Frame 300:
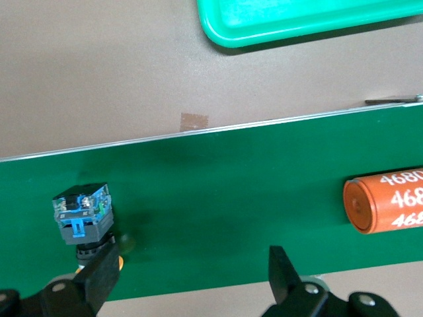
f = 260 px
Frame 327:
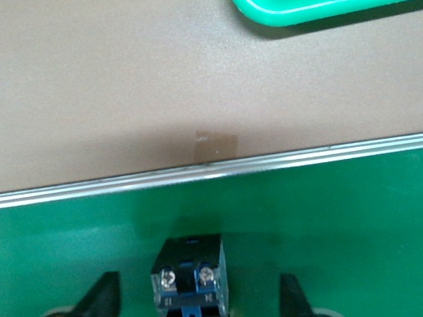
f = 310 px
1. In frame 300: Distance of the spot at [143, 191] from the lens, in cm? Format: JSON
{"estimate_cm": 22.0}
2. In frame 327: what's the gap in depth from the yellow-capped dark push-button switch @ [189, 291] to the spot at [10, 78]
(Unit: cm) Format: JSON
{"estimate_cm": 9.0}
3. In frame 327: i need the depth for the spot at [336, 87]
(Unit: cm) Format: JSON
{"estimate_cm": 20.2}
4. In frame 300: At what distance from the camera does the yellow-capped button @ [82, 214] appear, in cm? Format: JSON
{"estimate_cm": 19.1}
